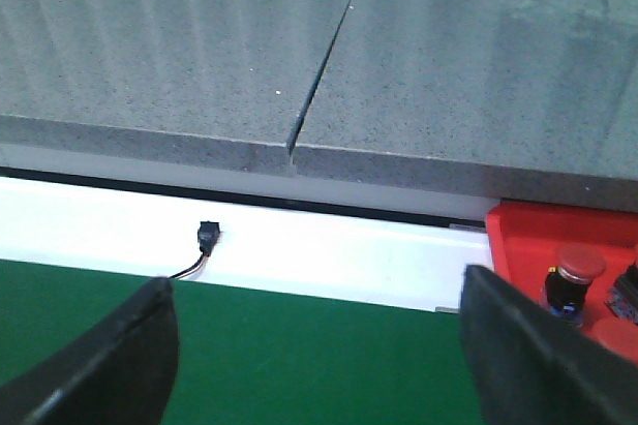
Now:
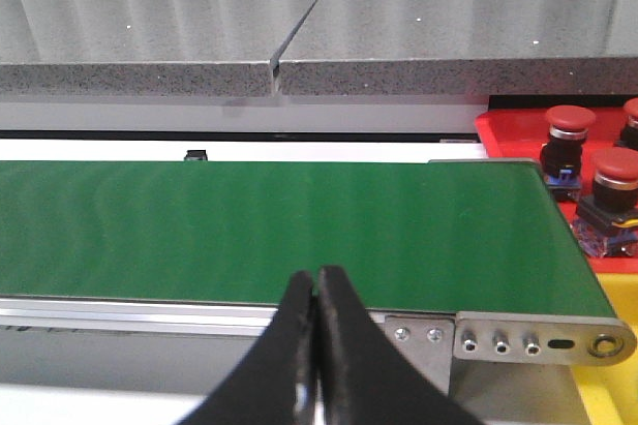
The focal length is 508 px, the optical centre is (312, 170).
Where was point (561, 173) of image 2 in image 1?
[565, 309]
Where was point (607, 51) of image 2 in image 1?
[627, 168]
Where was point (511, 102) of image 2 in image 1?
[523, 201]
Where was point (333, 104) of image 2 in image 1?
[346, 183]
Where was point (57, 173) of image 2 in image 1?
[76, 290]
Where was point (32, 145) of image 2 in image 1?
[47, 190]
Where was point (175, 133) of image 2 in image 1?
[190, 190]
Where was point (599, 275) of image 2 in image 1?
out of view
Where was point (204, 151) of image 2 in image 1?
[217, 224]
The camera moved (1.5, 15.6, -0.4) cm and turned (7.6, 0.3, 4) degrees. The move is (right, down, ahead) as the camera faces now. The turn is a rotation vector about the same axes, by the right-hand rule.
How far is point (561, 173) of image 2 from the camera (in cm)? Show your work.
Same point in image 1: (565, 309)
Lens distortion: small
Corrected for the turn = (565, 309) rotated by (-7.6, -0.3, -4) degrees = (585, 365)
Parallax in y = 365 − 173 = 192 px
Pixels from centre = 365 − 170 = 195 px
Depth = (focal length × move down − pixels from centre × move ahead) ÷ parallax = (508 × 15.6 − 195 × (-0.4)) ÷ 192 = (7924.8 − (-78)) ÷ 192 = 8002.8 ÷ 192 = 41.7 cm
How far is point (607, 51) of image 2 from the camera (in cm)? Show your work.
Same point in image 1: (627, 168)
Lens distortion: small
Corrected for the turn = (627, 168) rotated by (-7.6, -0.3, -4) degrees = (626, 214)
Parallax in y = 214 − 51 = 163 px
Pixels from centre = 214 − 170 = 44 px
Depth = (focal length × move down − pixels from centre × move ahead) ÷ parallax = (508 × 15.6 − 44 × (-0.4)) ÷ 163 = (7924.8 − (-17.6)) ÷ 163 = 7942.4 ÷ 163 = 48.7 cm
